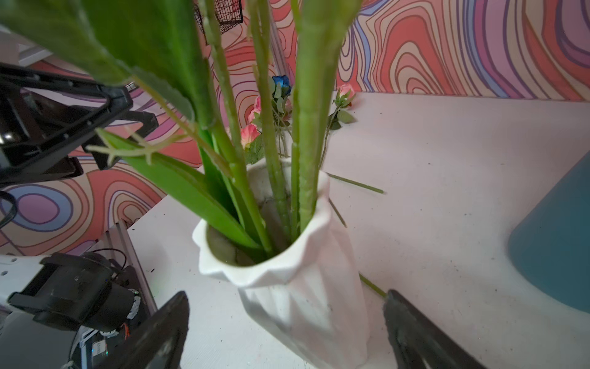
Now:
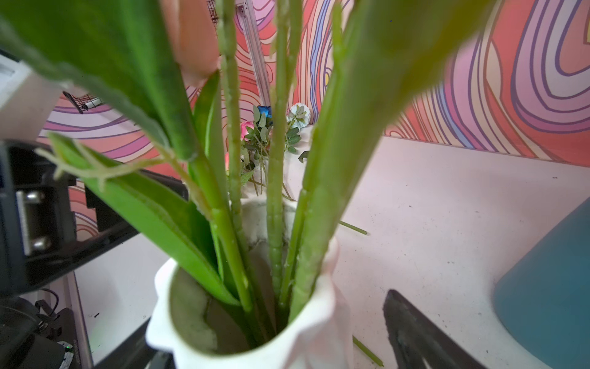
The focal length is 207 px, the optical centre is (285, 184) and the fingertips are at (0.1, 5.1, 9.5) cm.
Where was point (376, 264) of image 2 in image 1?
[391, 220]
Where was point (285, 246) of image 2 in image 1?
[288, 198]
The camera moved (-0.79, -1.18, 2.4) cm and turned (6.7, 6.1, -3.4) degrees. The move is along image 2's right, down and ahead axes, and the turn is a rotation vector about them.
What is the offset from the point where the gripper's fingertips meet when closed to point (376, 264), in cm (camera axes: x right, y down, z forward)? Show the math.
Same point in image 1: (391, 220)
Lens distortion: small, but non-square pixels can throw off triangulation
Depth by eye: about 31.4 cm
Right of the camera: about 14.0 cm
Down from the camera: about 11.4 cm
From the fingertips = (right, down, depth) - fingertips = (14.0, 11.4, 31.4) - (0.1, 5.1, 9.5) = (13.9, 6.3, 21.9) cm
If I closed now, would that point be between the fingertips? no
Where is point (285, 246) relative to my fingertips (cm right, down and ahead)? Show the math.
Same point in image 1: (288, 198)
Lens distortion: small, but non-square pixels can throw off triangulation
Depth by eye: about 8.9 cm
Right of the camera: about 0.0 cm
Down from the camera: about 2.5 cm
From the fingertips = (right, down, depth) - fingertips = (0.0, 2.5, 8.9) - (0.1, 5.1, 9.5) = (-0.1, -2.6, -0.6) cm
If I closed now, would that point be between the fingertips? no
